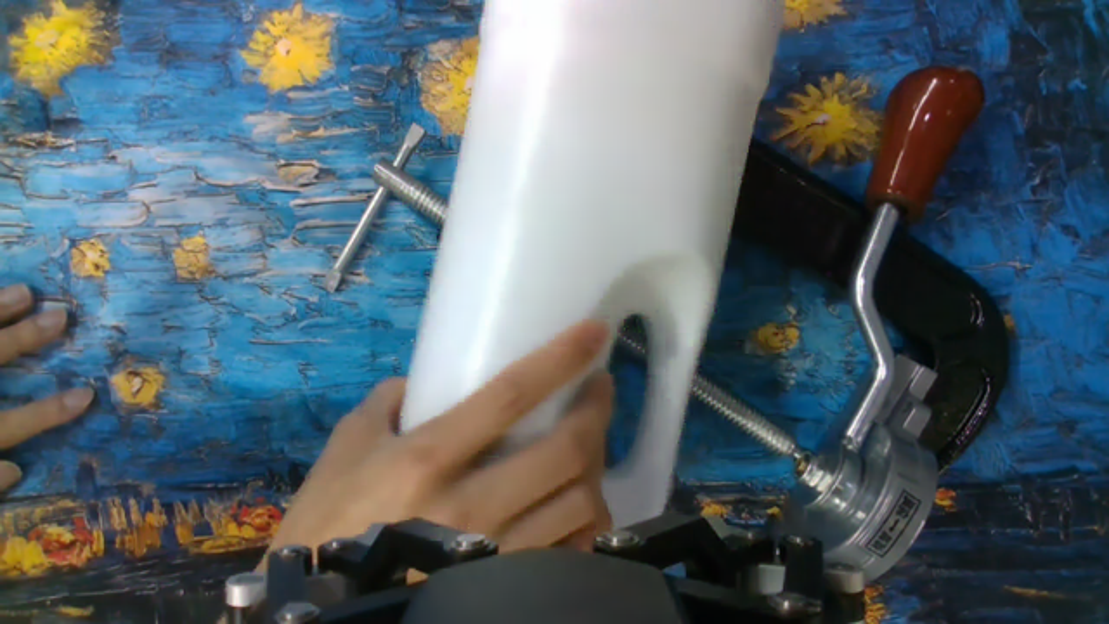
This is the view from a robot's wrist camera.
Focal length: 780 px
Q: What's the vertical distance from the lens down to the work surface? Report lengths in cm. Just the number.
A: 41.8
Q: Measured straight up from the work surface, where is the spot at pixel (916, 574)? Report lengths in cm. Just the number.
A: 0.0
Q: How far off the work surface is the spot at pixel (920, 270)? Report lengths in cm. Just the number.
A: 1.6
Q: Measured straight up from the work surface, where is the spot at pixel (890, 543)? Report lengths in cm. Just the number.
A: 8.4
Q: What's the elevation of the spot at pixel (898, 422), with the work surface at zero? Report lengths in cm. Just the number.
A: 4.6
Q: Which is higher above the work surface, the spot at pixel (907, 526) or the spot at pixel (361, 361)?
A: spot at pixel (907, 526)
